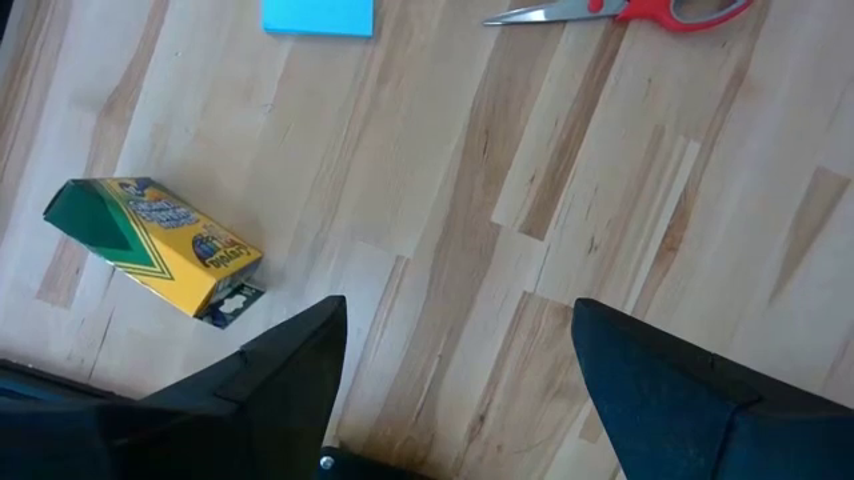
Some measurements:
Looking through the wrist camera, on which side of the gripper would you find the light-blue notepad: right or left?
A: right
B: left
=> B
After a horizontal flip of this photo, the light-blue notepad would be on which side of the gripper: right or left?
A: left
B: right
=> B
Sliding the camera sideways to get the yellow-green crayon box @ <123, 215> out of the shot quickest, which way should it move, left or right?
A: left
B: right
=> B
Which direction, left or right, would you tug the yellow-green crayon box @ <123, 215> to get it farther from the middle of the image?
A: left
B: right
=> A
